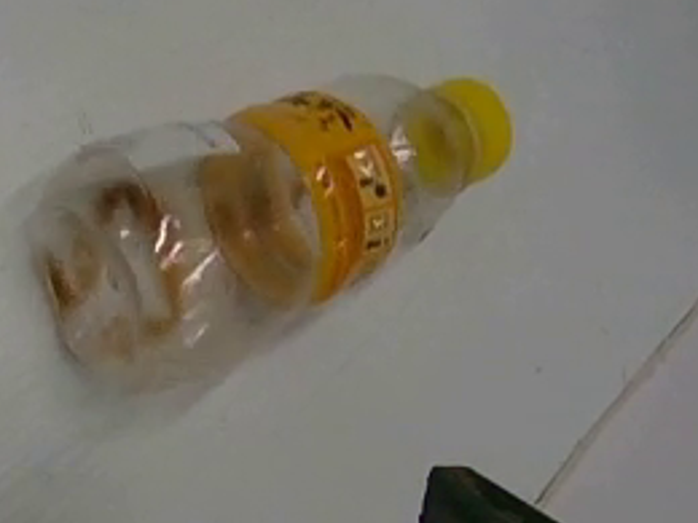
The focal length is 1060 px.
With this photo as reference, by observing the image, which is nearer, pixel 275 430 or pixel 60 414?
pixel 60 414

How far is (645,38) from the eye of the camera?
45.0cm

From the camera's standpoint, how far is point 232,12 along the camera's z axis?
1.073ft

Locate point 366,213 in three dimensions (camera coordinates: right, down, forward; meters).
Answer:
(0.004, -0.012, 0.285)

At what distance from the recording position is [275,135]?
27.8 centimetres

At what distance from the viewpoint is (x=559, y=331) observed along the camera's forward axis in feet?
1.329

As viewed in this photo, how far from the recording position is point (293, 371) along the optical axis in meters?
0.329

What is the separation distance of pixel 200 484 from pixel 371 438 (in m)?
0.066

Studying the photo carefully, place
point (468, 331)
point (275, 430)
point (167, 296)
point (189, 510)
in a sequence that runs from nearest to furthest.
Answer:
1. point (167, 296)
2. point (189, 510)
3. point (275, 430)
4. point (468, 331)

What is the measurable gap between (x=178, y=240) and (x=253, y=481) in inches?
3.31

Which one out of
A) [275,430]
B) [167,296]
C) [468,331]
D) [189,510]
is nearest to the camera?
[167,296]

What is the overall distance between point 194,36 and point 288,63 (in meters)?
0.034

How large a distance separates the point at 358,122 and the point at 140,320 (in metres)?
0.078

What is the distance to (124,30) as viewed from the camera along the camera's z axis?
0.303 m

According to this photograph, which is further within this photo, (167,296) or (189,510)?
(189,510)

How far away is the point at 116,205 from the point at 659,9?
271 mm

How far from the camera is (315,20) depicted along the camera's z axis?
347mm

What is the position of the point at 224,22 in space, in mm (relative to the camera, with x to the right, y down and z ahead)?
(-38, -72, 325)

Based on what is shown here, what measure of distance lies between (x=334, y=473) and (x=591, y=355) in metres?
0.127

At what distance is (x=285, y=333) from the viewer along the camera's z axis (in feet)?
1.075

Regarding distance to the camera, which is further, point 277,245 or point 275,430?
point 275,430

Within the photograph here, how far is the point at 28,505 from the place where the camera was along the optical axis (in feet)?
0.884

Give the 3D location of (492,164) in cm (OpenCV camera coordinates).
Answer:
(4.6, -3.1, 36.6)
